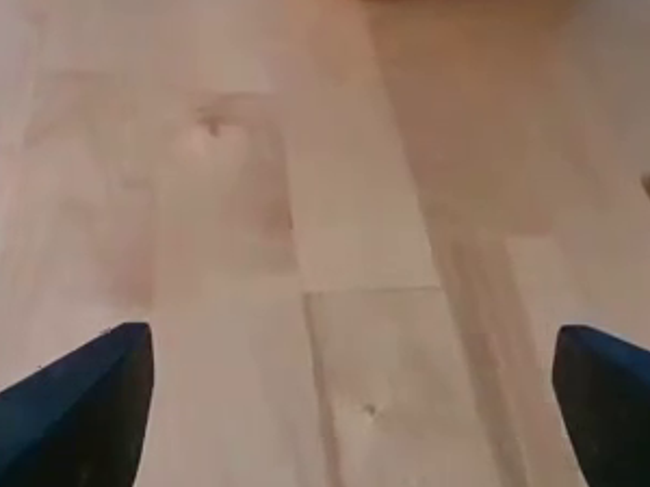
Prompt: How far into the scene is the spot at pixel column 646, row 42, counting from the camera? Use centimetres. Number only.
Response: 35.1

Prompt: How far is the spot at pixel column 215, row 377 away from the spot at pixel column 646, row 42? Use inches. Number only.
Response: 10.9

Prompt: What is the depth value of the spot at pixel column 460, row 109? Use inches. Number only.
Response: 11.7

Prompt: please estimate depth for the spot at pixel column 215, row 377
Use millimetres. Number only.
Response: 202

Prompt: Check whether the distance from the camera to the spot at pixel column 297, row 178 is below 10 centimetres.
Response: no

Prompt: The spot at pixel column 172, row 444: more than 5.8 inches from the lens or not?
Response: yes

